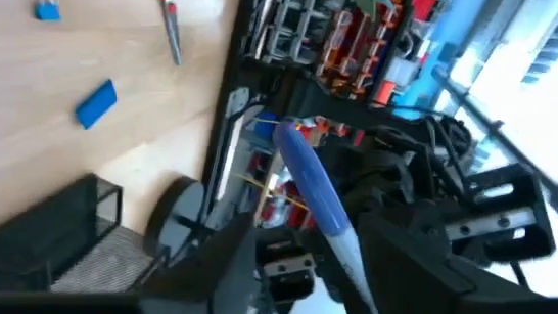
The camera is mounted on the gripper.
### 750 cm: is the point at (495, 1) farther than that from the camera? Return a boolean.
False

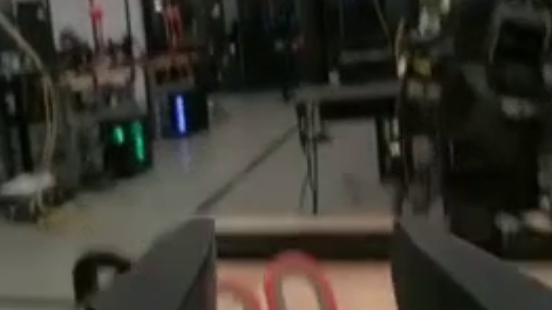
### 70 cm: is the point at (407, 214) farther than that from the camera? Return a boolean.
True

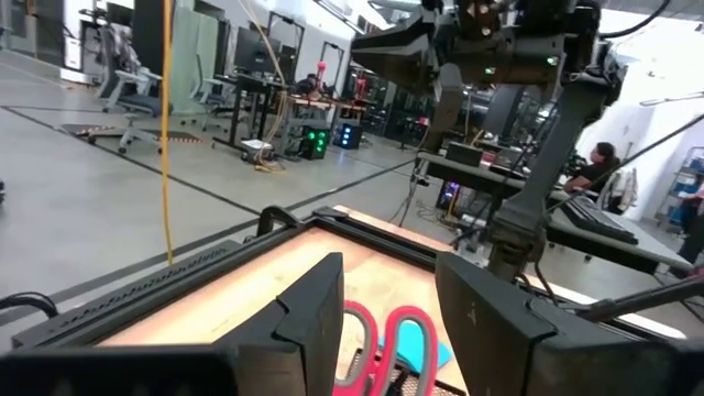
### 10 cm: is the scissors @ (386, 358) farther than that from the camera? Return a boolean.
True

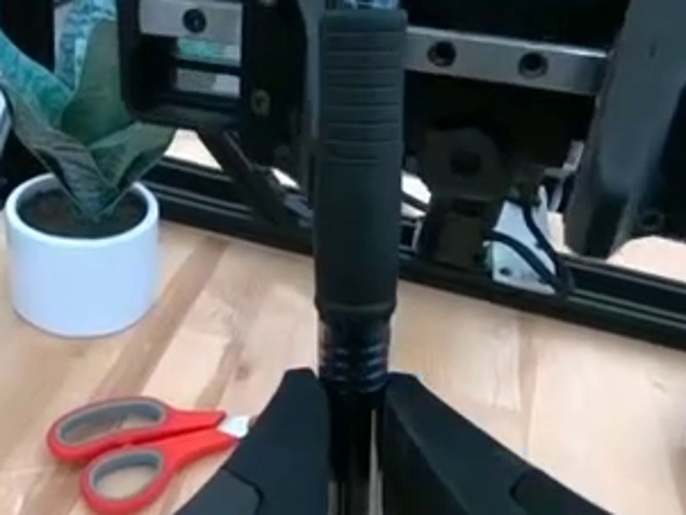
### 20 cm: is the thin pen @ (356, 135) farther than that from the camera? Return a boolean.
False

